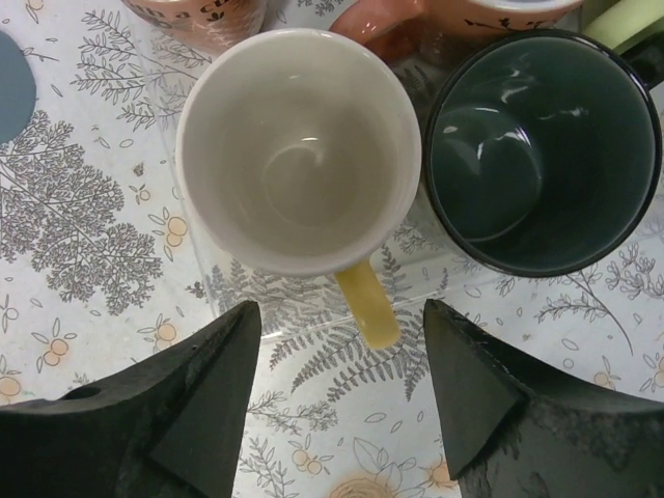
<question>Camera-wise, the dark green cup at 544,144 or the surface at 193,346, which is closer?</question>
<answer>the surface at 193,346</answer>
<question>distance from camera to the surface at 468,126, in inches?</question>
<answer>~9.4 inches</answer>
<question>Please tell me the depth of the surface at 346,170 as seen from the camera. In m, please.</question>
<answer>~0.245 metres</answer>
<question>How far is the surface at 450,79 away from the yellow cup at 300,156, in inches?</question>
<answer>~4.2 inches</answer>
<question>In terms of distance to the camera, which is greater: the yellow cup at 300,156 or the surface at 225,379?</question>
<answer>the yellow cup at 300,156</answer>
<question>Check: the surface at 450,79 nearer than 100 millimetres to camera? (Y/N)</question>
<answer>N</answer>
